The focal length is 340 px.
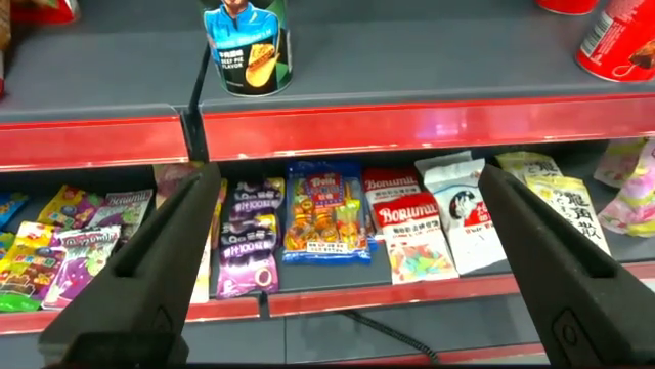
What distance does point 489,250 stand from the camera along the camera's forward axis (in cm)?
63.0

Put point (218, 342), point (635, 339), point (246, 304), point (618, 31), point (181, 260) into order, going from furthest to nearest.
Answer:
point (218, 342)
point (246, 304)
point (618, 31)
point (181, 260)
point (635, 339)

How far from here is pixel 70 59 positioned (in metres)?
0.322

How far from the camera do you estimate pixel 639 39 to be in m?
0.280

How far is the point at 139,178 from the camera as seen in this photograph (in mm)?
735

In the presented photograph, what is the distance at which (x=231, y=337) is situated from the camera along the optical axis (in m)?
0.898

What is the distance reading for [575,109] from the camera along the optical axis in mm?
292

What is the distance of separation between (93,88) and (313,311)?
0.471 meters

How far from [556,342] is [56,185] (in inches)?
35.71

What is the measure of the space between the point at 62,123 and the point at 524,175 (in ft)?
2.595

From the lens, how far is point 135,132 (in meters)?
0.276

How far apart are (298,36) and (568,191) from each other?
0.667m

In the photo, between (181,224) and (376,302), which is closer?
(181,224)

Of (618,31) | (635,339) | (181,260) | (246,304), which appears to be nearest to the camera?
(635,339)

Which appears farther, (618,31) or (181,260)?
(618,31)

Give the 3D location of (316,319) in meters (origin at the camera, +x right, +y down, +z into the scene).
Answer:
(-0.028, 0.356, 0.934)

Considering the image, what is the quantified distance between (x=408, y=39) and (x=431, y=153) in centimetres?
44.0

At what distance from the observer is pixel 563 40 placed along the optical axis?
1.130ft

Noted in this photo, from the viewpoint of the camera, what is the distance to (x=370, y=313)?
947 mm

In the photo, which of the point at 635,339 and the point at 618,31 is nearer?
the point at 635,339

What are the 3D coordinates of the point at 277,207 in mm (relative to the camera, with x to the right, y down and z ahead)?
(-98, 34, 677)

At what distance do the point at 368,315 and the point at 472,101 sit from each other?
782 mm

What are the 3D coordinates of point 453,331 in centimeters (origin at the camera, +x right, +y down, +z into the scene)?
(35.0, 38.8, 92.8)
